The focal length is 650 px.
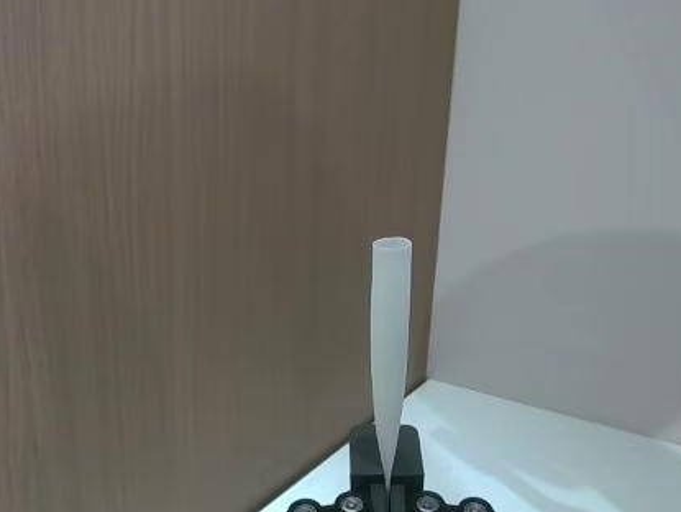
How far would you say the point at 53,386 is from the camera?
1.175ft

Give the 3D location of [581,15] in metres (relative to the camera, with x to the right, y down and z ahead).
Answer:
(0.251, -0.249, 0.680)

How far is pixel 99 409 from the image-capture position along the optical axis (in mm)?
388

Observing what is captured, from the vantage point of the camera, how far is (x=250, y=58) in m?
0.46

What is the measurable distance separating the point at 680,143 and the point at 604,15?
152 mm

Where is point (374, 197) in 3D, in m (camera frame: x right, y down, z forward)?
(0.034, -0.057, 0.643)

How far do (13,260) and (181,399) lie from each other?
0.17m

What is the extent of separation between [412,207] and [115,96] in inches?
16.25

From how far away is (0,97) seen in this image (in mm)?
310

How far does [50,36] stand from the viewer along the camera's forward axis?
327 mm

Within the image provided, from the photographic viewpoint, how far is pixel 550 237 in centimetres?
73.7

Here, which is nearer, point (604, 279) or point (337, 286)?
point (337, 286)

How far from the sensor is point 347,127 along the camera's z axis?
1.893ft

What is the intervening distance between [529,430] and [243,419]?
36.8cm

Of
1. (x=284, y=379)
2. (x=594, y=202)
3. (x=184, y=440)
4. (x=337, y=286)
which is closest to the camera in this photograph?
(x=184, y=440)

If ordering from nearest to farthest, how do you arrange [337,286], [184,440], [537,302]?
[184,440], [337,286], [537,302]

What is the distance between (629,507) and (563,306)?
24.0 cm

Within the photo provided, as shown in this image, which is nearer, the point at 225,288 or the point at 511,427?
the point at 225,288

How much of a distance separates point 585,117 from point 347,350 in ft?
1.17

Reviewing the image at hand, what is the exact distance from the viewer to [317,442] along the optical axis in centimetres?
62.7

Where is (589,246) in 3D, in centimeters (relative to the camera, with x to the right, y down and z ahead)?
(28.0, -1.0, 71.7)

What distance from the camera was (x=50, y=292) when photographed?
348 millimetres

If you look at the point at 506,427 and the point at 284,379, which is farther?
the point at 506,427
